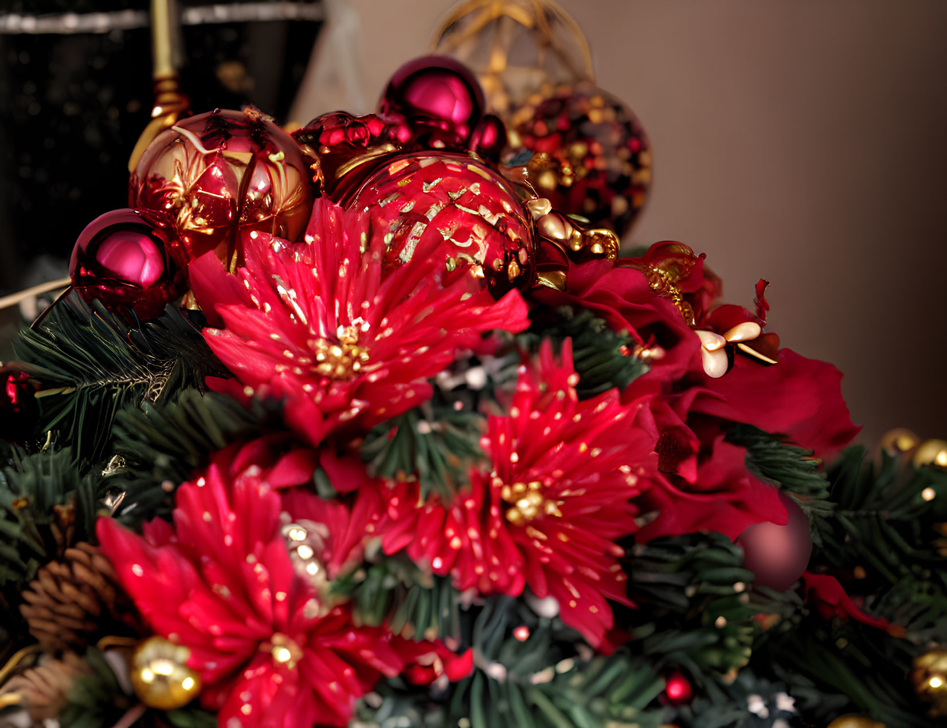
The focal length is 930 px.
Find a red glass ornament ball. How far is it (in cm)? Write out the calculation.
Pixel: (451, 216)
Opposite edges: (367, 178), (534, 254)
Span in pixels = √((534 − 367)² + (254 − 178)²) = 183 px
Real span ≈ 8.4 cm
Depth = focal length × real span ÷ span in pixels = 930 × 8.4 ÷ 183 = 42.7 cm
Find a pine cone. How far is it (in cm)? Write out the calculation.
Pixel: (74, 600)
Opposite edges: (33, 635), (112, 568)
Span in pixels = √((112 − 33)² + (635 − 568)²) = 104 px
Real span ≈ 3.9 cm
Depth = focal length × real span ÷ span in pixels = 930 × 3.9 ÷ 104 = 34.9 cm
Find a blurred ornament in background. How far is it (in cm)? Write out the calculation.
Pixel: (223, 181)
Opposite edges: (133, 173), (310, 188)
Span in pixels = √((310 − 133)² + (188 − 173)²) = 178 px
Real span ≈ 8.7 cm
Depth = focal length × real span ÷ span in pixels = 930 × 8.7 ÷ 178 = 45.5 cm
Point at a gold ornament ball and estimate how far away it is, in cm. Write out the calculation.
Pixel: (163, 674)
Opposite edges: (142, 642), (184, 705)
Span in pixels = √((184 − 142)² + (705 − 642)²) = 76 px
Real span ≈ 2.7 cm
Depth = focal length × real span ÷ span in pixels = 930 × 2.7 ÷ 76 = 33.0 cm
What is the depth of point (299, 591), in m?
0.343
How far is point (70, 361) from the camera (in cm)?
45.0
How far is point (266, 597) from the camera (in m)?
0.334
